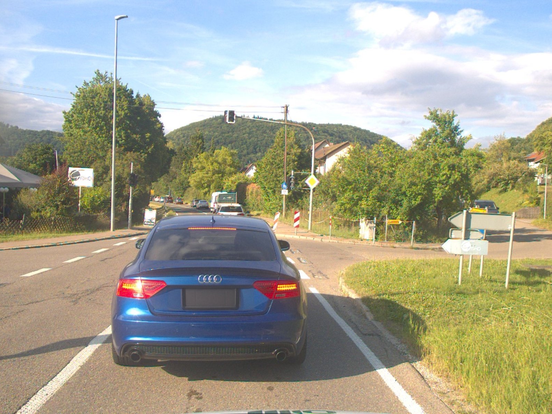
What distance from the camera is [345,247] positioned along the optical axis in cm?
2204

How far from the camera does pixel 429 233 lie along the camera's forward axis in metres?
28.8

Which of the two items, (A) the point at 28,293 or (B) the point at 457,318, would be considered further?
(A) the point at 28,293

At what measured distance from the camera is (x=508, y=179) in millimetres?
69098

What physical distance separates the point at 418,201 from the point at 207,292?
23443mm

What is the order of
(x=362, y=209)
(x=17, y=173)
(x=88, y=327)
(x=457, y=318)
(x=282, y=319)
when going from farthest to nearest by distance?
(x=17, y=173)
(x=362, y=209)
(x=457, y=318)
(x=88, y=327)
(x=282, y=319)

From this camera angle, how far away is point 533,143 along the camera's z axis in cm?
6568

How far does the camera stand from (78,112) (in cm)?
6760

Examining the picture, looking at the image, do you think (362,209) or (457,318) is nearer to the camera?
(457,318)

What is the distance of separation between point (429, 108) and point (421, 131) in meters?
1.27

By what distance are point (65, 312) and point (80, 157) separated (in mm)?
49467

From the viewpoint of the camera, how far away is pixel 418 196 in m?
26.9

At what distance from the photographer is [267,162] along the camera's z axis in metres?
54.2

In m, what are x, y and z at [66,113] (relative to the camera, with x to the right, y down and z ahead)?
(-28.04, -11.93, 73.86)

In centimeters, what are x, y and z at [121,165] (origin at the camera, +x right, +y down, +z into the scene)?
(-1283, -328, 4606)

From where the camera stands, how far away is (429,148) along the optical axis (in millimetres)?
28495

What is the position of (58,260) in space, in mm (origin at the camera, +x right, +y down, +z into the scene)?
(-6209, 1459, 15770)

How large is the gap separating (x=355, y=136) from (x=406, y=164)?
759 cm

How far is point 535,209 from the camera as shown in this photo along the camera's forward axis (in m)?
55.5

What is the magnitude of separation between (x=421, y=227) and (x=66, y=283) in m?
20.5

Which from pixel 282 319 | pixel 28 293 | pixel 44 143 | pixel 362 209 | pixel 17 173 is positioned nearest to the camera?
pixel 282 319

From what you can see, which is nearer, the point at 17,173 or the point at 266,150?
the point at 17,173

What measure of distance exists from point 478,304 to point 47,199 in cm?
2437
